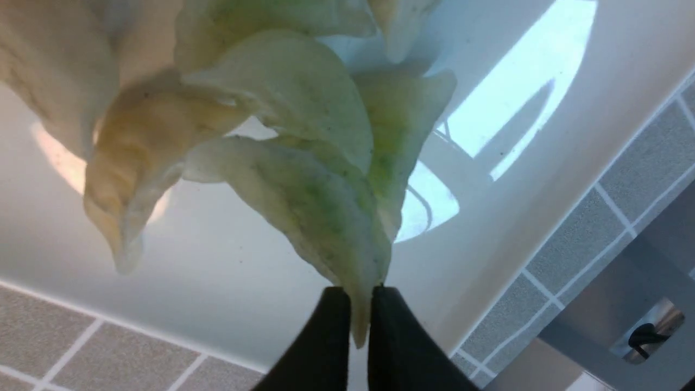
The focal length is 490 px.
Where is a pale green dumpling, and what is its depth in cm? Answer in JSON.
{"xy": [280, 74], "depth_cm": 11.7}
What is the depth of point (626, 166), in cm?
21.7
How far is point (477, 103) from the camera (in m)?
0.173
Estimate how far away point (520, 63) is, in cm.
17.2
